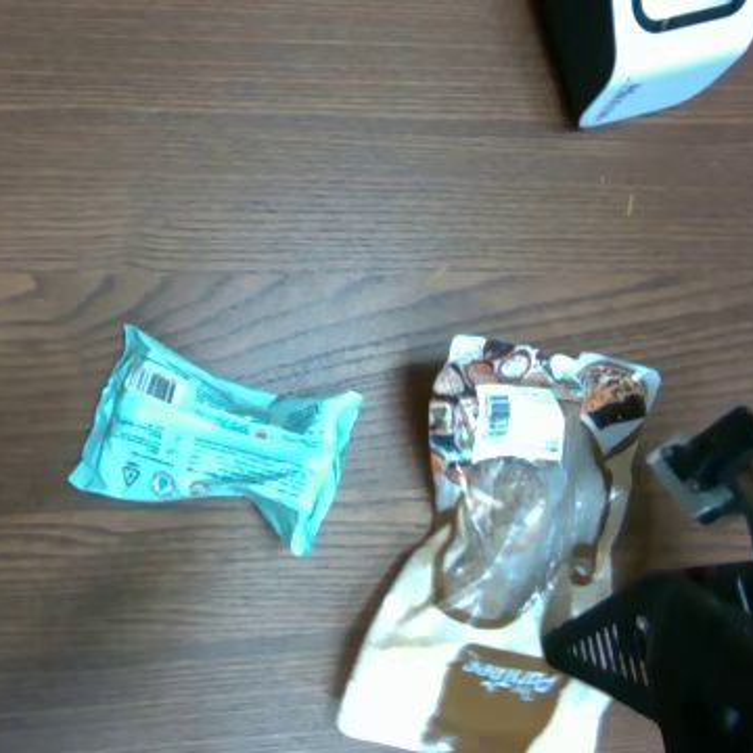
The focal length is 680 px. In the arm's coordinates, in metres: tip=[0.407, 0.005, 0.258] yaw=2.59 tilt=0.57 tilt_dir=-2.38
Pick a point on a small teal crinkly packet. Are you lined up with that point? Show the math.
Small teal crinkly packet: at (197, 438)
Spot straight below the gripper: (200, 495)
Error right in the image ≈ -0.002 m
Error up in the image ≈ 0.027 m
Image right, in the arm's axes = (cos(yaw), sin(yaw)) = (cos(2.59), sin(2.59)) = (-0.852, 0.524)
Image up, in the arm's axes = (-sin(yaw), cos(yaw)) = (-0.524, -0.852)
Move = error right × image right + error up × image up = -0.002 × (-0.852, 0.524) + 0.027 × (-0.524, -0.852) = (-0.012, -0.024) m
Goal = tip + move = (0.407, 0.005) + (-0.012, -0.024) = (0.395, -0.019) m
Distance to move = √((-0.012)² + (-0.024)²) = 0.027 m
Lined up (within 0.02 m)? 0.027 ≥ 0.02, so no
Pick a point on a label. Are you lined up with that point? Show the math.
Label: at (521, 421)
Spot straight below the gripper: (200, 495)
Error right in the image ≈ 0.167 m
Error up in the image ≈ 0.037 m
Image right, in the arm's axes = (cos(yaw), sin(yaw)) = (cos(2.59), sin(2.59)) = (-0.852, 0.524)
Image up, in the arm's axes = (-sin(yaw), cos(yaw)) = (-0.524, -0.852)
Move = error right × image right + error up × image up = 0.167 × (-0.852, 0.524) + 0.037 × (-0.524, -0.852) = (-0.162, 0.056) m
Goal = tip + move = (0.407, 0.005) + (-0.162, 0.056) = (0.245, 0.061) m
Distance to move = √((-0.162)² + 0.056²) = 0.171 m
Lined up (within 0.02 m)? 0.171 ≥ 0.02, so no
